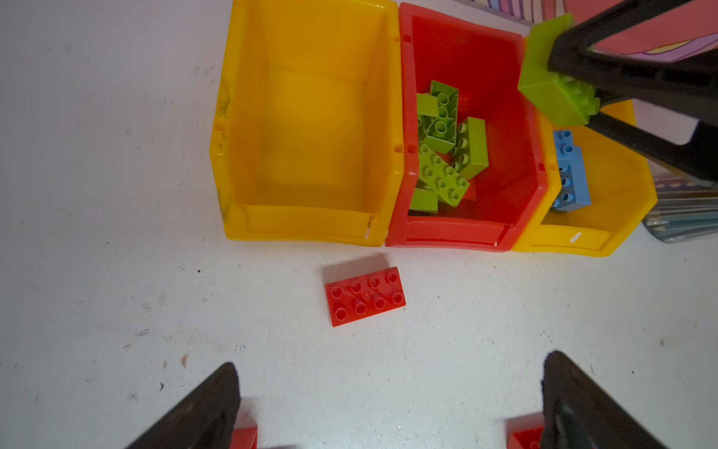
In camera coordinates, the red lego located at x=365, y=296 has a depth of 8.7 inches.
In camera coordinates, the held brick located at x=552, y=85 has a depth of 6.1 inches.
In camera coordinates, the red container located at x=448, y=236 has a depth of 8.9 inches.
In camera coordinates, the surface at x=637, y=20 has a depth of 4.4 inches.
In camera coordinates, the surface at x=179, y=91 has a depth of 9.7 inches.
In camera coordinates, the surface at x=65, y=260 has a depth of 8.0 inches.
